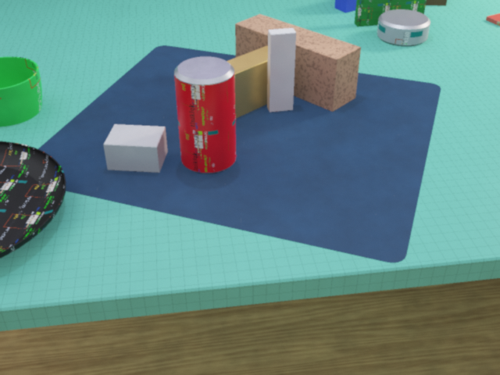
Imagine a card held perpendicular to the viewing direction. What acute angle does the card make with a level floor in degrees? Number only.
54
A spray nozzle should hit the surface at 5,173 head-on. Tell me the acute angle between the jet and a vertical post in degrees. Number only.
0
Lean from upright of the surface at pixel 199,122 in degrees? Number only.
0
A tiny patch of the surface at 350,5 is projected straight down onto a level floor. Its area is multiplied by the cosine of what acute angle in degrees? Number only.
90
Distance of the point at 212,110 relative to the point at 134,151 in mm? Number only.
109
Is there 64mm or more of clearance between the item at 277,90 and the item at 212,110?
Yes.
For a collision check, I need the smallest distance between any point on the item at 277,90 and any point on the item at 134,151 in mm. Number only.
162
